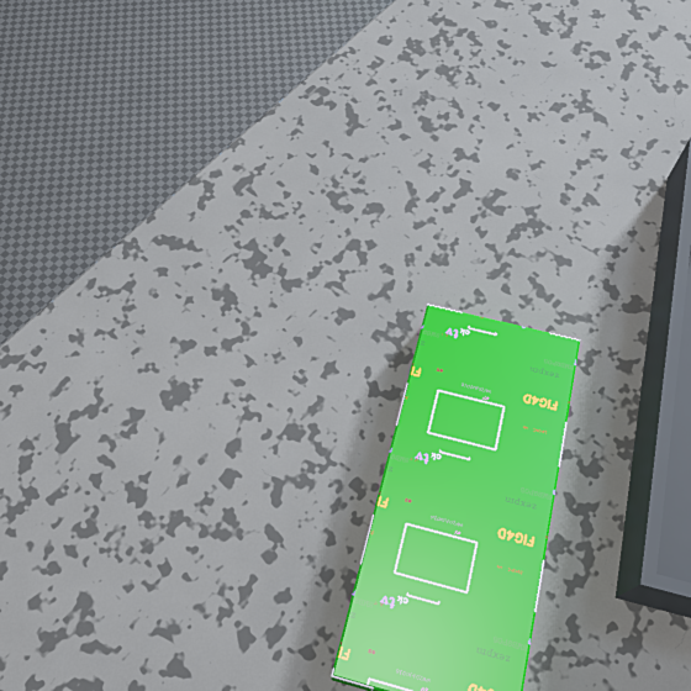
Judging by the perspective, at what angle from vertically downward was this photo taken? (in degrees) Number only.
26
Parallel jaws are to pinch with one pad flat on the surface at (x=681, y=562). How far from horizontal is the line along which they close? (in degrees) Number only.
90
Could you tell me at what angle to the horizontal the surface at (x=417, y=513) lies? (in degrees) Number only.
0
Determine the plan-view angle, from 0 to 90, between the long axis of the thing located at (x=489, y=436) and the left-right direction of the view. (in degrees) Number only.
75
